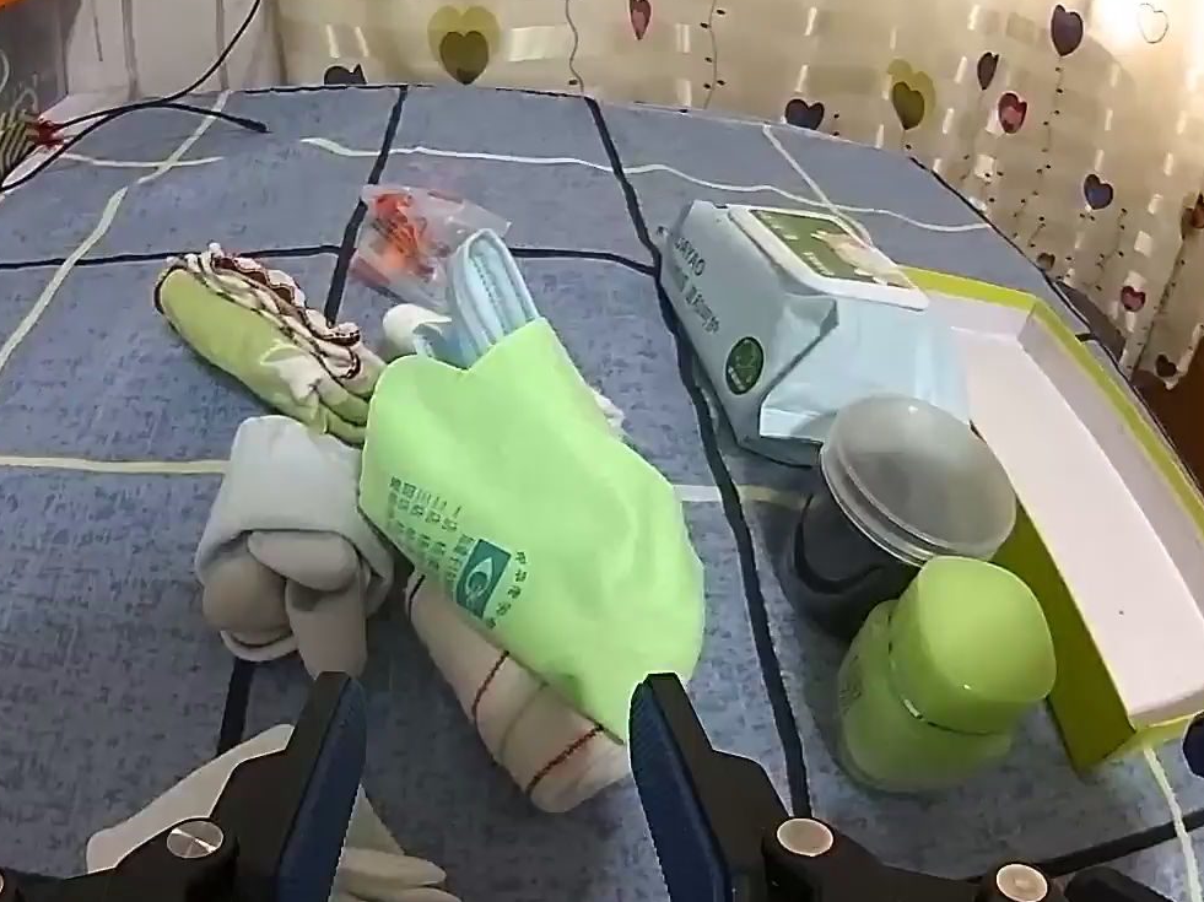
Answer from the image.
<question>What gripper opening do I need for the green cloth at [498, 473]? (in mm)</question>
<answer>Approximately 56 millimeters.</answer>
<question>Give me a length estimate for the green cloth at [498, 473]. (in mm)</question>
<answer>106 millimeters, roughly.</answer>
